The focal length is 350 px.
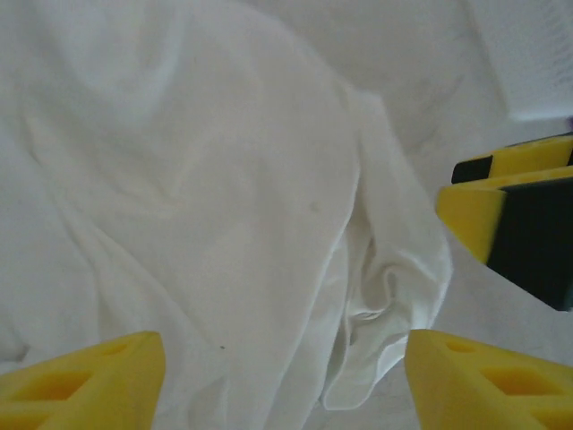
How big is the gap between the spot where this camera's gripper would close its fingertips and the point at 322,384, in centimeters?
15.8

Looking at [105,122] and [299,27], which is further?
[299,27]

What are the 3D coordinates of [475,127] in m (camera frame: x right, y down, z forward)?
(0.237, -0.108, 0.424)

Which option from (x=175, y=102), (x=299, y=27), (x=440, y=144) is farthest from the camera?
(x=440, y=144)

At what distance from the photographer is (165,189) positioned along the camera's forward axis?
0.809 ft

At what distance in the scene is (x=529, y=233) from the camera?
0.460 feet

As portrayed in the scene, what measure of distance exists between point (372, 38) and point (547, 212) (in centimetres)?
29.4

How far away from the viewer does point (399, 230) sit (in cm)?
26.9

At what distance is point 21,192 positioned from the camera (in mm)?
208

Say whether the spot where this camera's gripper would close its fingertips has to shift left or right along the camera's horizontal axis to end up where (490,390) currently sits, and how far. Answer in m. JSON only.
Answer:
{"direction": "right", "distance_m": 0.036}

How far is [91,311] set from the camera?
0.215m

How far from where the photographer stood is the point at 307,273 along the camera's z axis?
0.762ft

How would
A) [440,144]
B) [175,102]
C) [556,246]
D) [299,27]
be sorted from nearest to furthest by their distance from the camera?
[556,246] < [175,102] < [299,27] < [440,144]

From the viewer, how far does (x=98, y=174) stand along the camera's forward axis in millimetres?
228

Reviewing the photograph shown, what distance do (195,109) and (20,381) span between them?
0.229 meters

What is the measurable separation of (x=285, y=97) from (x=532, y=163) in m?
0.189

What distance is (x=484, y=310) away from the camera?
15.11 inches

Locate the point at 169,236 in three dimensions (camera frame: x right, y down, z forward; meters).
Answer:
(-0.077, 0.014, 0.242)

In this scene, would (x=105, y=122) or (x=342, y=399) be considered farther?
(x=342, y=399)

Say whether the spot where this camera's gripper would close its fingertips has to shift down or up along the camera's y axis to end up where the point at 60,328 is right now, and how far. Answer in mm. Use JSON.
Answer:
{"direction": "down", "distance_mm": 31}

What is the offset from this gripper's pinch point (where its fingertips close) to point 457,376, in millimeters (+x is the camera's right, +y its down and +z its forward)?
(34, -4, -24)

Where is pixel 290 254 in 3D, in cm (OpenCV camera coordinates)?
(0.6, 2.6, 23.7)

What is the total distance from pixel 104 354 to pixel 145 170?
7.28 inches

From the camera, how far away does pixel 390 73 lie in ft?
1.211

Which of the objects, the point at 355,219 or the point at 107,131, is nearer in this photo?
the point at 107,131

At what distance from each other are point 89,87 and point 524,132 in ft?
1.701

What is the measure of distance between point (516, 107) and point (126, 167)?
0.468 metres
